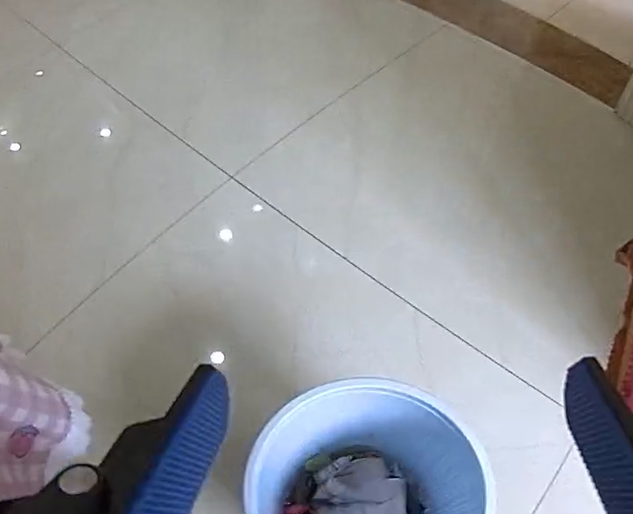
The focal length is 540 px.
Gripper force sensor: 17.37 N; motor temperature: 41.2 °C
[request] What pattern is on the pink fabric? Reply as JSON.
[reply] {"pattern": "checked"}
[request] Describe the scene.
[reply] A camera looks down at a glossy, pale tiled floor with small bright reflections of lights. A light blue round container with crumpled items inside sits between two blue-and-black gripper fingers. Pink checked fabric is at the left edge, and something reddish-orange is at the right edge.
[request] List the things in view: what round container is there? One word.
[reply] Bucket
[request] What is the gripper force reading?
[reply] The gripper force reading is 17.37 N.
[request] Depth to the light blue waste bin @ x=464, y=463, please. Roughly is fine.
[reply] roughly 54 centimeters
